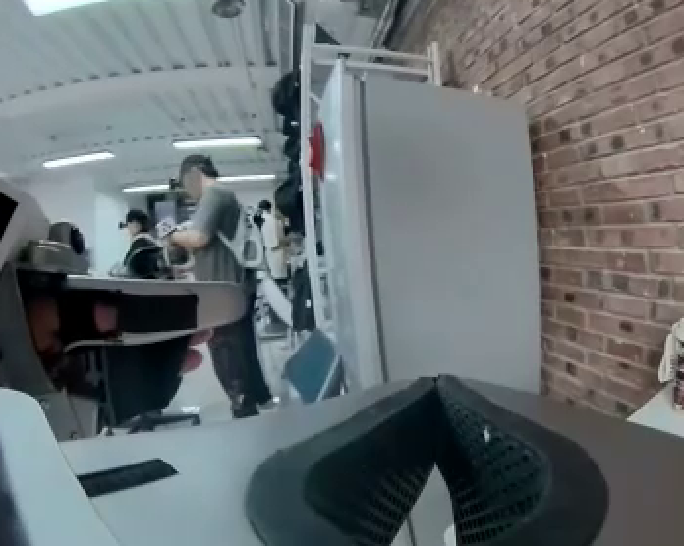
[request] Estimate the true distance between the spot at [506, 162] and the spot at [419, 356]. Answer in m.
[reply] 0.537
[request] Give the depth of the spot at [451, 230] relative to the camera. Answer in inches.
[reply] 25.1
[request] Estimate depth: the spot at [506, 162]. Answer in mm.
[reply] 641
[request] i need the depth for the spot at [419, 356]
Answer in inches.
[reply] 26.0
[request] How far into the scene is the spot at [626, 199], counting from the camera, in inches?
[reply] 17.5
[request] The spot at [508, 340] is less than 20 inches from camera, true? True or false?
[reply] False
